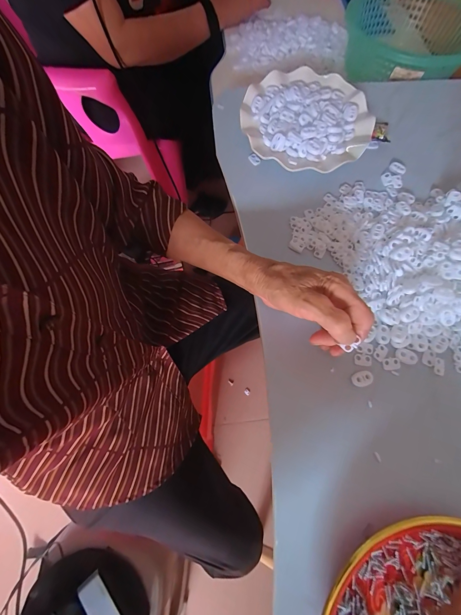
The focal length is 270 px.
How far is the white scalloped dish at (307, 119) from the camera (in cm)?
37.7
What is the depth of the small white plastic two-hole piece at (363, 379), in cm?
28.5
